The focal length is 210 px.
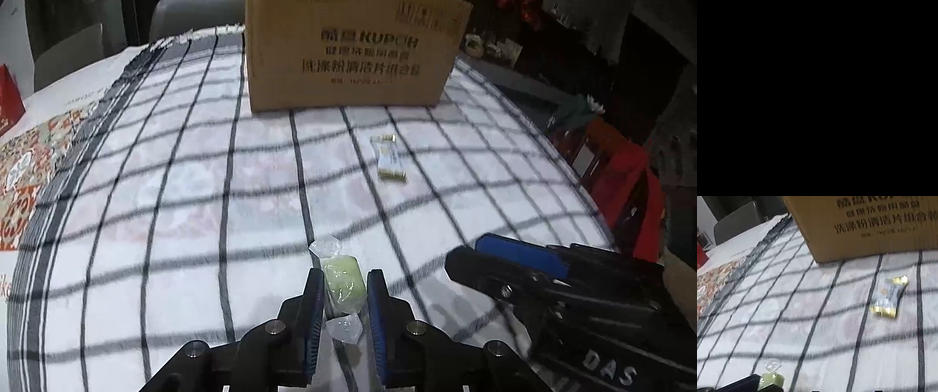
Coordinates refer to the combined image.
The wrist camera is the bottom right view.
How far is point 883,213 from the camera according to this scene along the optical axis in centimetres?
23.6

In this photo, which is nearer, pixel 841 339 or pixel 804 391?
pixel 804 391

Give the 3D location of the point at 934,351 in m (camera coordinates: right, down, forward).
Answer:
(0.096, 0.044, 0.149)

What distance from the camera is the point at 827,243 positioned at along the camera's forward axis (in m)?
0.294

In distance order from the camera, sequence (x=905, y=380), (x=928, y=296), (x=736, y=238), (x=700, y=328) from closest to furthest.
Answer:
(x=905, y=380)
(x=928, y=296)
(x=700, y=328)
(x=736, y=238)

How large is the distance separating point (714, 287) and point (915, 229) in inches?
19.34

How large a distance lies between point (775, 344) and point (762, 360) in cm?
2.4

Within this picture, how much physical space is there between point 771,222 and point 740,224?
0.854 feet

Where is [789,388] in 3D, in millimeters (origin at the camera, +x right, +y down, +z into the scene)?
(-28, 88, 183)

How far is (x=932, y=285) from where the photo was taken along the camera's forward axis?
0.204m

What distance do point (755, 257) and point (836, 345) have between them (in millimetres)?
395

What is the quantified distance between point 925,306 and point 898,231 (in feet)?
0.365

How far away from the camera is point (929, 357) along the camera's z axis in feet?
0.482

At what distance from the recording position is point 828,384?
6.68 inches

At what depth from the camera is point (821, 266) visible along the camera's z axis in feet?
1.072

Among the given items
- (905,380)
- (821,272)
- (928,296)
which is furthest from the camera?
(821,272)

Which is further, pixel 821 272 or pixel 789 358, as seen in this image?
pixel 821 272

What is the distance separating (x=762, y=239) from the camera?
627 mm

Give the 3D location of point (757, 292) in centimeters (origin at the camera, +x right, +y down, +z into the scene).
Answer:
(-10.5, -0.6, 35.9)

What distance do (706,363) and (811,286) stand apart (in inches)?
7.84

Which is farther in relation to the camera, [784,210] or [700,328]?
[784,210]

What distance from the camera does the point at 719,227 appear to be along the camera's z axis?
3.312 ft

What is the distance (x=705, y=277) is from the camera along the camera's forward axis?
66.2cm
